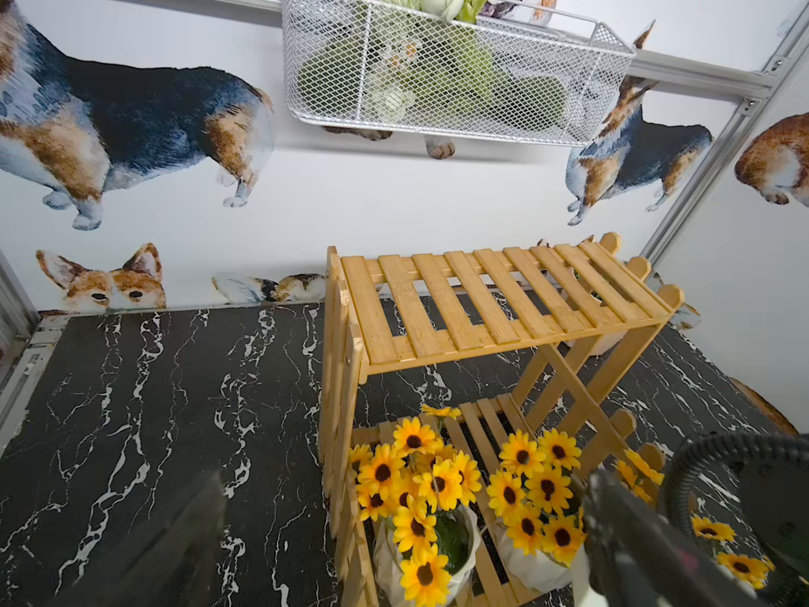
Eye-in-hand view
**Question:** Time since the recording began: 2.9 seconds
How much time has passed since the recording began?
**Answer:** 2.9 seconds

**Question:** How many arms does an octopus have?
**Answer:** Eight arms

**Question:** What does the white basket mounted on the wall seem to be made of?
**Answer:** Metal wire mesh

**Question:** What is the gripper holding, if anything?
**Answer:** Nothing

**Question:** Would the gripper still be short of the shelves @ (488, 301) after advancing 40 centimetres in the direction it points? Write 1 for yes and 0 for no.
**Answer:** 0

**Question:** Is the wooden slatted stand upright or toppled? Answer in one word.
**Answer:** Upright

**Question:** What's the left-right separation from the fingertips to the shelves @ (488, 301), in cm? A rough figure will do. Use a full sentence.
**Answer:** To line the gripper up with the shelves @ (488, 301), it needs to move 6 centimetres to the right.

